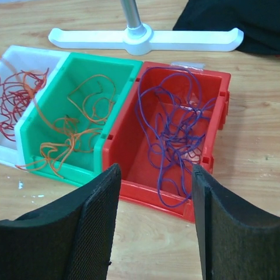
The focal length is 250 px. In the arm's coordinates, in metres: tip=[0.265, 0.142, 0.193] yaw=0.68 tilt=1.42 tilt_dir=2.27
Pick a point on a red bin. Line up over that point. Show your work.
Red bin: at (226, 99)
Where the gripper would land: (186, 231)
Error right in the image ≈ 0.061 m
Error up in the image ≈ 0.134 m
Image right, in the arm's axes = (cos(yaw), sin(yaw)) = (cos(0.68), sin(0.68)) = (0.778, 0.629)
Image up, in the arm's axes = (-sin(yaw), cos(yaw)) = (-0.629, 0.778)
Move = error right * image right + error up * image up = 0.061 * (0.778, 0.629) + 0.134 * (-0.629, 0.778) = (-0.037, 0.143) m
Target = tip + move = (0.265, 0.142) + (-0.037, 0.143) = (0.228, 0.285) m
Distance to move = sqrt((-0.037)^2 + 0.143^2) = 0.148 m
Lined up already (within 0.02 m)? 0.148 >= 0.02, so no
